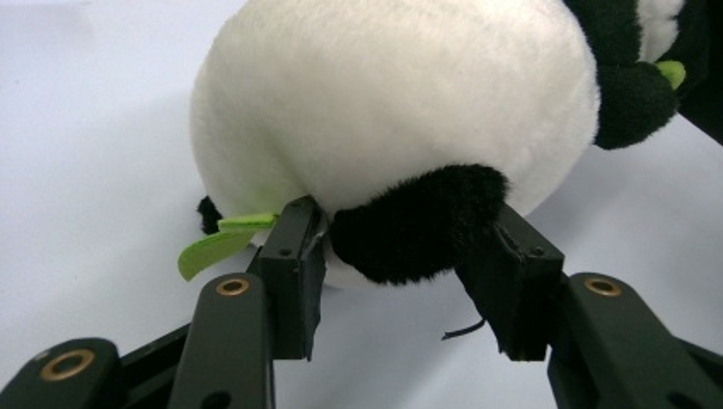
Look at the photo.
> Quick one: depth of the green felt leaf at (212,247)? Answer in metres. Leave out the unit.
0.123
> What's the as-the-crow-flies distance from pixel (109,87) to the green felt leaf at (212,247)? Answer in metres. Leave out the unit.
0.134
> How far from pixel (507,106) is pixel (50,203)? Answer in metres. Leave out the unit.
0.178
> Which object lies further away from the lens, pixel (109,87) or pixel (147,368)?
pixel (109,87)
> how far past pixel (507,106) is pixel (659,259), depth-wise
Answer in metres. Leave out the unit.
0.157
